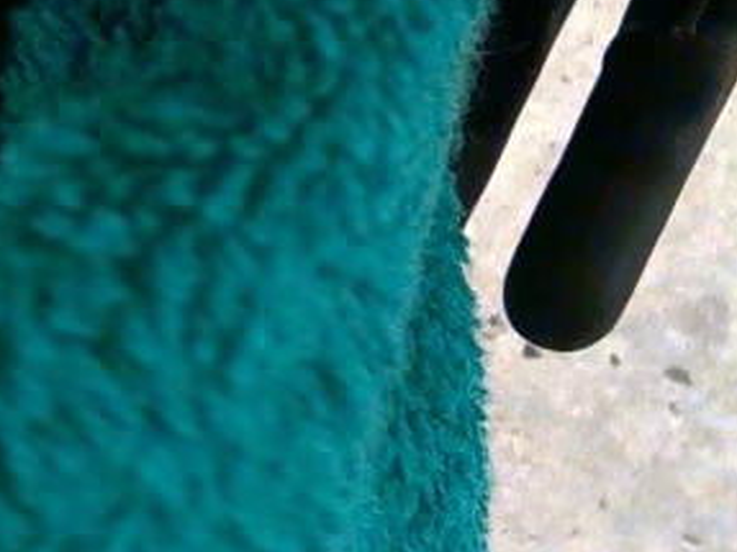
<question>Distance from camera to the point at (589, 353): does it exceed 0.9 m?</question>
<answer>No</answer>
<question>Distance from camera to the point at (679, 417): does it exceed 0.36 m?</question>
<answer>Yes</answer>
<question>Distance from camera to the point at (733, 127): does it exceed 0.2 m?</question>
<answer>Yes</answer>
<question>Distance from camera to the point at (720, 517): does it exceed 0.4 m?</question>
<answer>Yes</answer>
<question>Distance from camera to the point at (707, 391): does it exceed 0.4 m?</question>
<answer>Yes</answer>
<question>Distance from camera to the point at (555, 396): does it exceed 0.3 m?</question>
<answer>Yes</answer>
